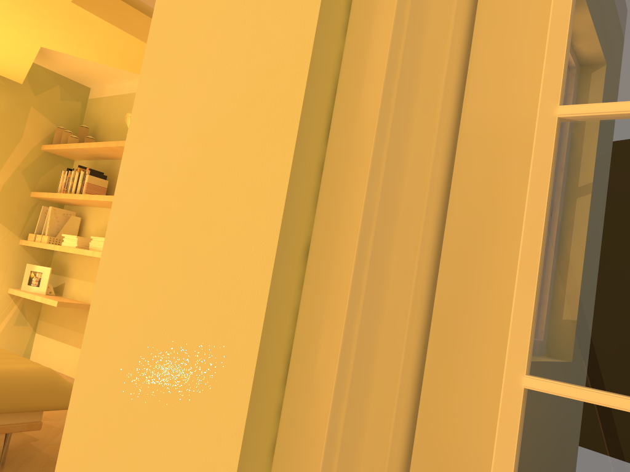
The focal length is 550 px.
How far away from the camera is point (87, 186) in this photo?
413 centimetres

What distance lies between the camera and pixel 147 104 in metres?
0.83

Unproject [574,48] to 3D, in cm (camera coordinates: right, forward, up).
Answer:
(32, 68, 23)

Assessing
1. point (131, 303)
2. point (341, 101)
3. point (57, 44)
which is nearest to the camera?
point (341, 101)

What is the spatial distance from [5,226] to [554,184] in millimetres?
4593

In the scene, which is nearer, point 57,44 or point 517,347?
point 517,347

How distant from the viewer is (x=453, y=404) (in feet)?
2.19

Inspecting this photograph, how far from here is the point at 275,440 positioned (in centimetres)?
66

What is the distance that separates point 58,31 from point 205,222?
295cm

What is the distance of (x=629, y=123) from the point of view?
24.8 inches

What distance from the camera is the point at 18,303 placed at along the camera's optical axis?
14.6 feet

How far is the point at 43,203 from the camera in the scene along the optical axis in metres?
4.57

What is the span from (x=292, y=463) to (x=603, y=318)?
1.27 feet

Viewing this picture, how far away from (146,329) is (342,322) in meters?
0.28

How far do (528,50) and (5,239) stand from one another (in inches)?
180

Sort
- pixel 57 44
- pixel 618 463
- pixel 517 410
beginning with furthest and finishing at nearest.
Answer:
pixel 57 44
pixel 517 410
pixel 618 463

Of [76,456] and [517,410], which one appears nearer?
[517,410]

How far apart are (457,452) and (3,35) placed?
367 centimetres

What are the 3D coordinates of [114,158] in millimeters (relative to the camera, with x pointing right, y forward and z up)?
(-1611, 4375, 619)

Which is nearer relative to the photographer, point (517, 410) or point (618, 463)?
point (618, 463)

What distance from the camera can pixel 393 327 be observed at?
2.25 feet

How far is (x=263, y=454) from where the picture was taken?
0.64m

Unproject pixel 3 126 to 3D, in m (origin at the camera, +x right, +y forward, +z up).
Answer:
(-2.44, 4.28, 0.86)
